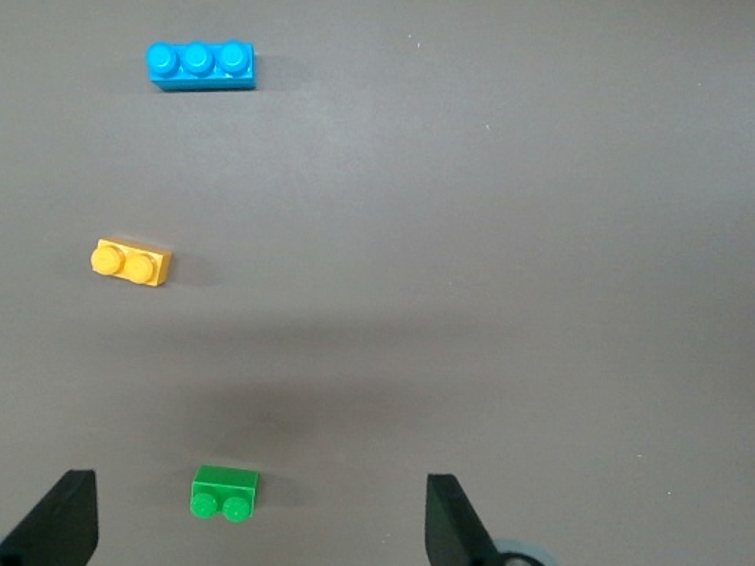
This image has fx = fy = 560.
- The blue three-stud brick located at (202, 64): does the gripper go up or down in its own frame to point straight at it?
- up
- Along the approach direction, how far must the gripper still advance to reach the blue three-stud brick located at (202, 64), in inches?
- around 13.6 inches
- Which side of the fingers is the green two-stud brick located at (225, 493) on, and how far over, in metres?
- 0.063 metres left
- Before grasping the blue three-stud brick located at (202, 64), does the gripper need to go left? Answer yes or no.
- yes
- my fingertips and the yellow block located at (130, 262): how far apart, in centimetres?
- around 38.6 centimetres
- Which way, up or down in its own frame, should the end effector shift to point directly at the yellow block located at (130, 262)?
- up
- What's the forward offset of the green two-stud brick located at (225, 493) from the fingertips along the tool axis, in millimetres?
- around 367 millimetres
